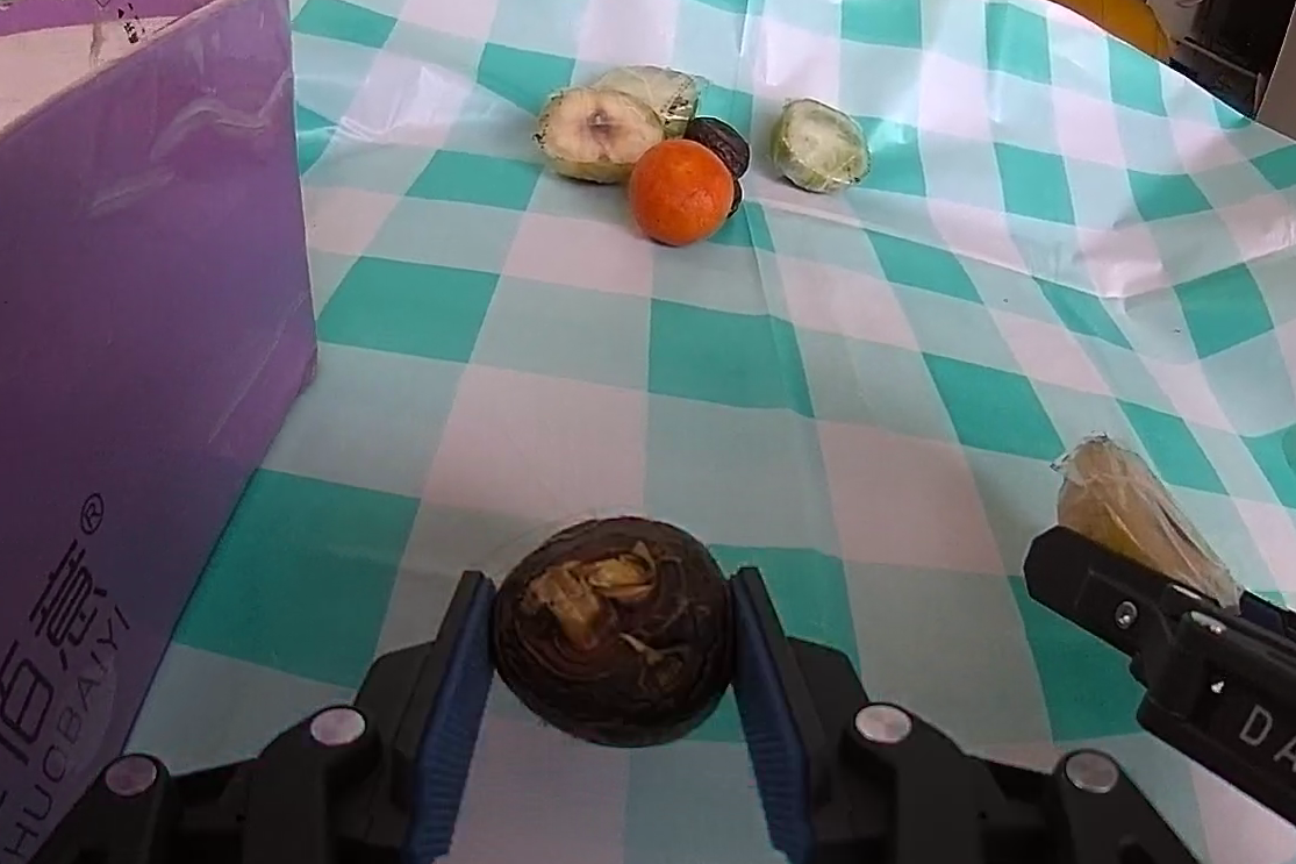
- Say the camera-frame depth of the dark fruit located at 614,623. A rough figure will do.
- 105 mm
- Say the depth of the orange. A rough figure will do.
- 279 mm
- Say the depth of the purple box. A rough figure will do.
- 66 mm
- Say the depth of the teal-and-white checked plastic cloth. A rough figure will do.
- 248 mm
